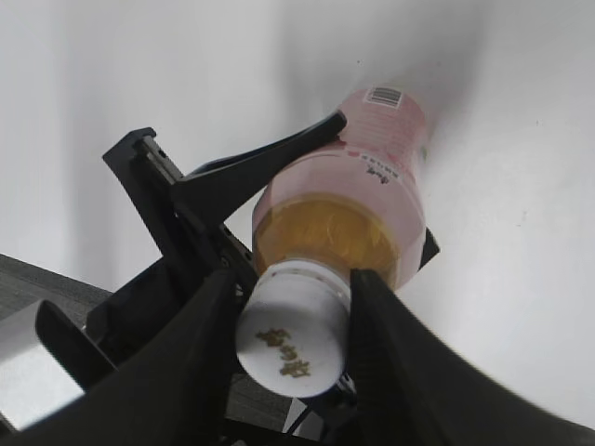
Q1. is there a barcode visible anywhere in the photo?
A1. yes, there is

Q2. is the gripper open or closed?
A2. it looks partly open, with its black jaws apart around the container.

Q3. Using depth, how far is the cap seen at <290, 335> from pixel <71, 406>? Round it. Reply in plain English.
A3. Estimated: 5 cm.

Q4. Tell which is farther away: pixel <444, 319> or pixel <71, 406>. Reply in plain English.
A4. The farther one is pixel <444, 319>.

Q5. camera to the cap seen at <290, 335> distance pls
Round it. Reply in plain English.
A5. Somewhere near 11 cm.

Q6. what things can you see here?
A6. a pink and amber container, a pale rounded cap-like end, black gripper parts, a white surface

